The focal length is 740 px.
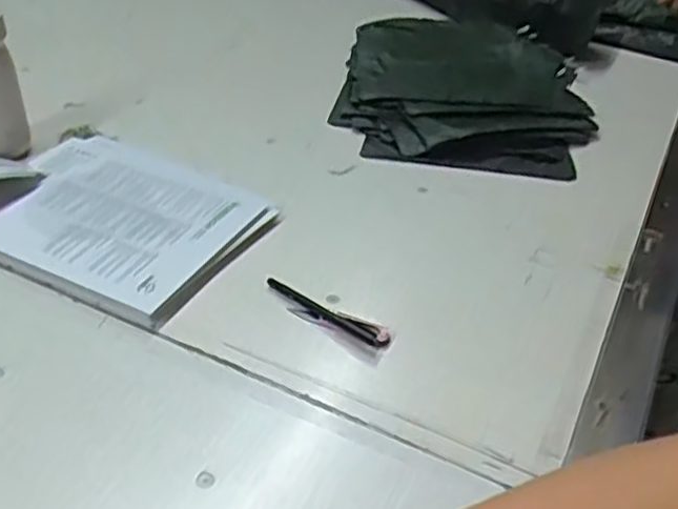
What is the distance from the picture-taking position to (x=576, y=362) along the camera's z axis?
2.274 ft

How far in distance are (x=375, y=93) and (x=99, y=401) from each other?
600mm

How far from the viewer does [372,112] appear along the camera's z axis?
1.018 metres

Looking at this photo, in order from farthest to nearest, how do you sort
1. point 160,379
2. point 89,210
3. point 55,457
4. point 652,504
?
point 89,210 → point 160,379 → point 55,457 → point 652,504

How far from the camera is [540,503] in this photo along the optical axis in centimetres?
33.5

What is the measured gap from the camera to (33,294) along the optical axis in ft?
2.366

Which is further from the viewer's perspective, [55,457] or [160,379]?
[160,379]

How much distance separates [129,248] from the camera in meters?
0.748

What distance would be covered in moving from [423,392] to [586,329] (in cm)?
18.7

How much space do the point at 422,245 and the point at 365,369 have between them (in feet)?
0.677

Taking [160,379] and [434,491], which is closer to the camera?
[434,491]

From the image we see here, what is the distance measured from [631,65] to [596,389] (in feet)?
2.577

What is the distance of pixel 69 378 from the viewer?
636 mm

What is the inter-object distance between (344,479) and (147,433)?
16.3 cm

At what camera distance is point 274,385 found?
647 millimetres

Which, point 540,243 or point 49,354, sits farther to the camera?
point 540,243

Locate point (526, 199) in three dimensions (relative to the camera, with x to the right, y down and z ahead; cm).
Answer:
(22.6, -6.7, 90.8)

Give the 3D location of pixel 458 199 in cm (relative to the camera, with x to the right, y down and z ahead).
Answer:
(14.3, -6.6, 89.4)

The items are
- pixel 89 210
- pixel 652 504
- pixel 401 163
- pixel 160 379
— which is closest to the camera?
pixel 652 504

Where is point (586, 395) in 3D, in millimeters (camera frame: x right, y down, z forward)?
(217, 124, 664)

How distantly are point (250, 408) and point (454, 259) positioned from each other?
0.301 metres

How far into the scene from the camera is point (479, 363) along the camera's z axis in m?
0.689

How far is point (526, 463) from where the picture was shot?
0.596 m
